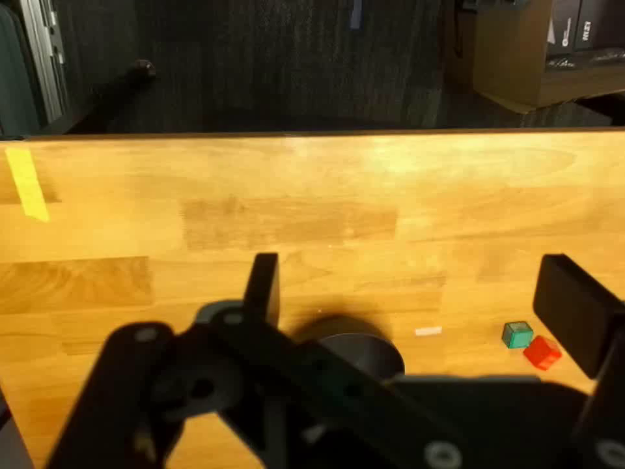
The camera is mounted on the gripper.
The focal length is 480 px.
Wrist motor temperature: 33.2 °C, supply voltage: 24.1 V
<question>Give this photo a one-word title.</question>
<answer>Workbench</answer>
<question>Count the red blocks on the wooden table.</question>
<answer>There is one red block on the table.</answer>
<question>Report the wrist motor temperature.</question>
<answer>The wrist motor temperature is 33.2 °C.</answer>
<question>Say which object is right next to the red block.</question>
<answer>A green block is right next to the red block.</answer>
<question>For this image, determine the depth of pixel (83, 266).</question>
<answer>Roughly 58.1 cm</answer>
